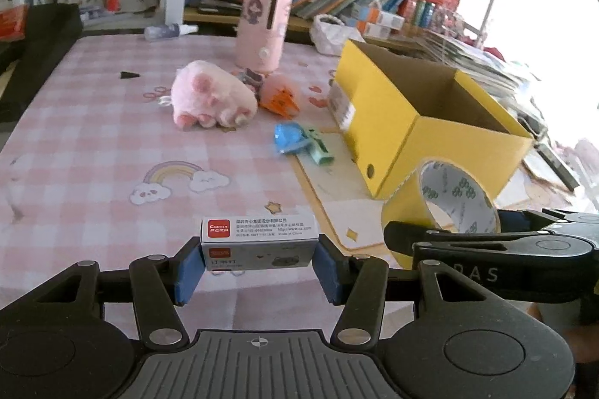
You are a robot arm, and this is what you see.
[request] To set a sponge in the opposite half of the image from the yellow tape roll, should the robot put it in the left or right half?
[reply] left
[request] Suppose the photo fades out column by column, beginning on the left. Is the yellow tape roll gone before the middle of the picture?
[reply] no
